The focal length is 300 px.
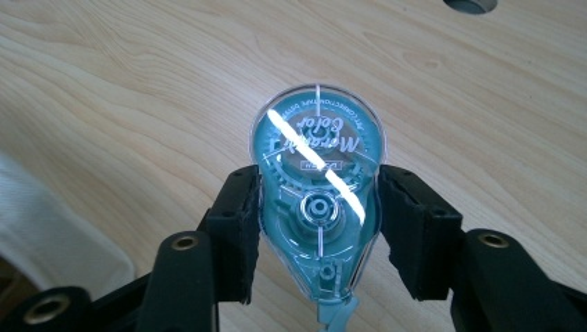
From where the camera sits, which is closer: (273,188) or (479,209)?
(273,188)

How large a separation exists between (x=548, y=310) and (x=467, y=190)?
0.156 metres

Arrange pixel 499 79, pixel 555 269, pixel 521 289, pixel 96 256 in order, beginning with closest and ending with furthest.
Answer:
pixel 521 289 < pixel 96 256 < pixel 555 269 < pixel 499 79

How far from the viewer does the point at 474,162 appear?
198 mm

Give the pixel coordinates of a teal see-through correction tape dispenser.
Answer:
(317, 187)

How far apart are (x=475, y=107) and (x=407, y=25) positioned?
0.095 meters

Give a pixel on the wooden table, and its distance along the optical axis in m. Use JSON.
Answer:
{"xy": [125, 89], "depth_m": 0.234}

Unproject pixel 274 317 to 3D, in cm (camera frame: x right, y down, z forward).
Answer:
(-1.0, 8.0, 15.8)

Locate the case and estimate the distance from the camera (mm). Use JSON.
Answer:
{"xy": [56, 228], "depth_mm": 109}

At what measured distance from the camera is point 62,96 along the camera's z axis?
23.2cm

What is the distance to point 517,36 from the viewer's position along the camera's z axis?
0.250 m

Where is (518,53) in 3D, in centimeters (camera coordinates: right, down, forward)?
(18.2, -9.1, 24.1)

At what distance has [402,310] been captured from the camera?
0.520 ft

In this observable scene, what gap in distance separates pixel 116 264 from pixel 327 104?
0.131 metres

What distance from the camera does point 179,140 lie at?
0.690 ft

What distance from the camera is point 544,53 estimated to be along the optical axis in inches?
9.47

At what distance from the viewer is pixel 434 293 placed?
75mm

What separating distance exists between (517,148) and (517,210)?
0.046 metres

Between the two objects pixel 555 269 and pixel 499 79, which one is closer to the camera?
pixel 555 269

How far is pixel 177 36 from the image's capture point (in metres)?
0.260
